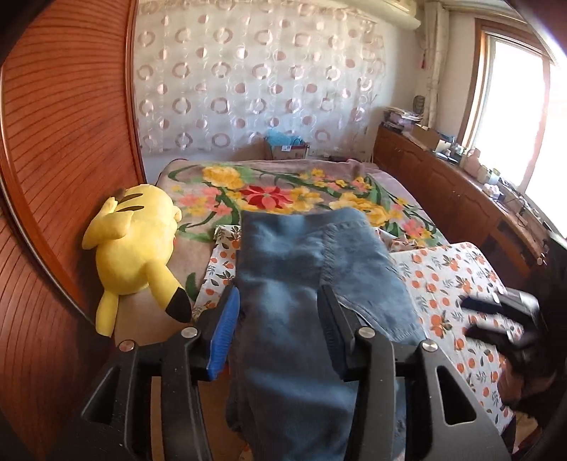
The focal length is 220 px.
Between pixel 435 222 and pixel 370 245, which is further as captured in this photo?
pixel 435 222

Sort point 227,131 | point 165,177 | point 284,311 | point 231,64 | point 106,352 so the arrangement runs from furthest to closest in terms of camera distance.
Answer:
point 227,131, point 231,64, point 165,177, point 106,352, point 284,311

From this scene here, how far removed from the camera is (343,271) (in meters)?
0.180

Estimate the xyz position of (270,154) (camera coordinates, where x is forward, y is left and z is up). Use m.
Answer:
(1.687, 0.070, 0.687)

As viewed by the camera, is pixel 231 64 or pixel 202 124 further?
pixel 202 124

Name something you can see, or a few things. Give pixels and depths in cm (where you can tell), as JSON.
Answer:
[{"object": "low wooden cabinet", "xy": [443, 184], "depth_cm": 129.4}, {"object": "floral blanket", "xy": [269, 195], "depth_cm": 96.4}, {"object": "yellow plush toy", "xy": [135, 248], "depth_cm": 41.3}, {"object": "slatted wooden wardrobe", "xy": [64, 160]}]

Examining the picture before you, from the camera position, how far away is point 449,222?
128.1 cm

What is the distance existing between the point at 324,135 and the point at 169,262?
1.773 m

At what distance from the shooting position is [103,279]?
394 mm

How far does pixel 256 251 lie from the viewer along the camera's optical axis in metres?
0.193

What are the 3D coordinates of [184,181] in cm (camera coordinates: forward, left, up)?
(91.4, 43.3, 26.1)

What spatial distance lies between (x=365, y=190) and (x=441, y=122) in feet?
4.449

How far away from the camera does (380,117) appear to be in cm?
176.6

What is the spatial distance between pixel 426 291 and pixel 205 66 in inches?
73.40

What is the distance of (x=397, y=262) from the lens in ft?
1.214

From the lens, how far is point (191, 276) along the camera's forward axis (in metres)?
0.536

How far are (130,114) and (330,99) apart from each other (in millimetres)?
1601

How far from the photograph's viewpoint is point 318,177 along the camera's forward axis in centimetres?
114.7
